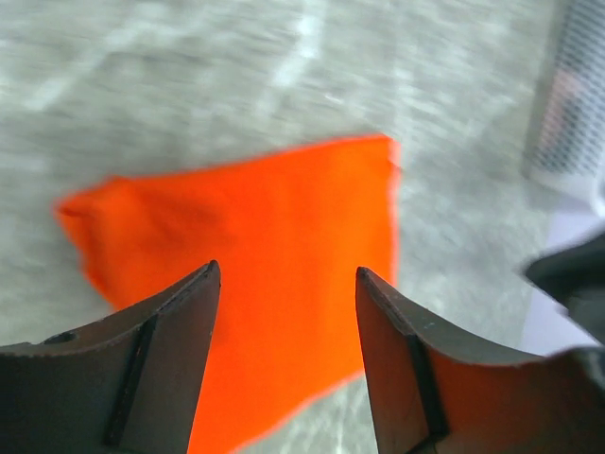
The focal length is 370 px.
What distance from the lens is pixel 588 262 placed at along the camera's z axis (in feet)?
0.796

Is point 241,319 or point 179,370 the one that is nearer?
point 179,370

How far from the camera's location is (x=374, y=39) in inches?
11.77

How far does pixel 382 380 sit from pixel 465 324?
1.657 ft

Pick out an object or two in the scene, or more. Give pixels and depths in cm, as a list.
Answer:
- orange t-shirt (274,218): 25.9 cm

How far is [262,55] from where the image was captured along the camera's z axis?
0.239 m

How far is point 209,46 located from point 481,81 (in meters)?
0.336

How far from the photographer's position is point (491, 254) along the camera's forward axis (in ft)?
1.791

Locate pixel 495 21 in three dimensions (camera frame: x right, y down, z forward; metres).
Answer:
(0.218, -0.233, 0.409)

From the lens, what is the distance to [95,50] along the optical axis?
0.595 ft

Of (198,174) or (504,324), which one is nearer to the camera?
(198,174)

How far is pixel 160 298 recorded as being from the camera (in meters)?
0.104

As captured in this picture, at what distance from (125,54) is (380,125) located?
0.694ft

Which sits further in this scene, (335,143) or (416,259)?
(416,259)

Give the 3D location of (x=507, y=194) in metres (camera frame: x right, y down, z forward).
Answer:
(0.299, -0.051, 0.533)

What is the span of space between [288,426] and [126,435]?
0.987ft

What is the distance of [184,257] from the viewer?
22.5 cm

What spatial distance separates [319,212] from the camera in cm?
28.2
